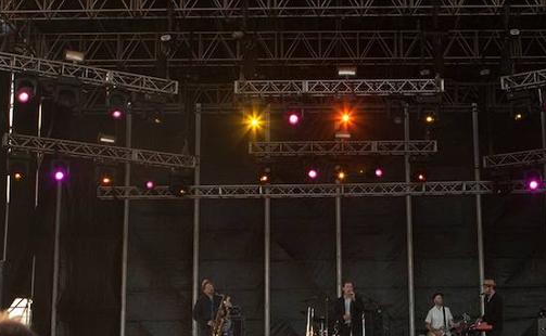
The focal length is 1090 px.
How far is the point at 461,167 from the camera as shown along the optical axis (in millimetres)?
21033

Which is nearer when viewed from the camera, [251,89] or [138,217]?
[251,89]

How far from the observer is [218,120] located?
21446 millimetres

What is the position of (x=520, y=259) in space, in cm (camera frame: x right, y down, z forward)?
(471, 175, 2055)

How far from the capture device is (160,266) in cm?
2104

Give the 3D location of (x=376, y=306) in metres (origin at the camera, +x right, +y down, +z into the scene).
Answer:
(1.92, 2.57, 20.18)

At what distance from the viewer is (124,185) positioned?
20.2 metres

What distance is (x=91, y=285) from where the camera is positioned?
66.9 feet

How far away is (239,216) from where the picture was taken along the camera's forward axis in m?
21.2

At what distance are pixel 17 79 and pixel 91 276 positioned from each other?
467cm

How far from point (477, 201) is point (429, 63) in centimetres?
287

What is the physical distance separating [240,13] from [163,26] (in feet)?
8.05

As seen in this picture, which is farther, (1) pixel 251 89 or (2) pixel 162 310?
(2) pixel 162 310

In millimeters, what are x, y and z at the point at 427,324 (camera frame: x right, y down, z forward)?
(2302, 2341, 16193)

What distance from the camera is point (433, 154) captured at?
2068 centimetres

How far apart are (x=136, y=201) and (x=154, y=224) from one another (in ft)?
1.96

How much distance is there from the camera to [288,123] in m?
19.6

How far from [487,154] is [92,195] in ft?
23.9

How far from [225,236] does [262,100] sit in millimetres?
3082

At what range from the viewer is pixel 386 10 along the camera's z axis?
679 inches
